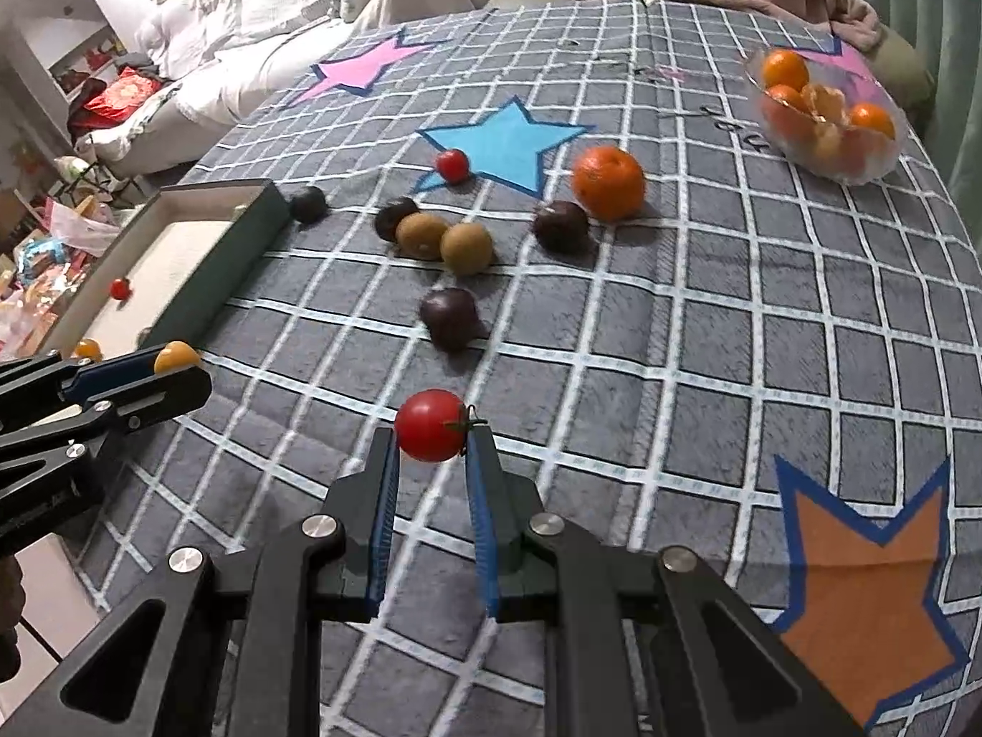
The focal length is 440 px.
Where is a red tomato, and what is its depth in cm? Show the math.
Pixel: (430, 422)
Edge pixels: (429, 389), (429, 462)
Span in pixels = 462 - 389 = 73 px
Actual span ≈ 2.1 cm
Distance from the camera = focal length × actual span / span in pixels = 440 × 2.1 / 73 = 12.7 cm
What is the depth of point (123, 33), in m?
2.090
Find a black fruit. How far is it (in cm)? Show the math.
Pixel: (398, 208)
Edge pixels: (379, 237), (407, 197)
Span in pixels = √((407 - 379)² + (237 - 197)²) = 49 px
Actual span ≈ 2.7 cm
Distance from the camera = focal length × actual span / span in pixels = 440 × 2.7 / 49 = 24.2 cm
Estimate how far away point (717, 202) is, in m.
0.193
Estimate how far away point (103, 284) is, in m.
0.353
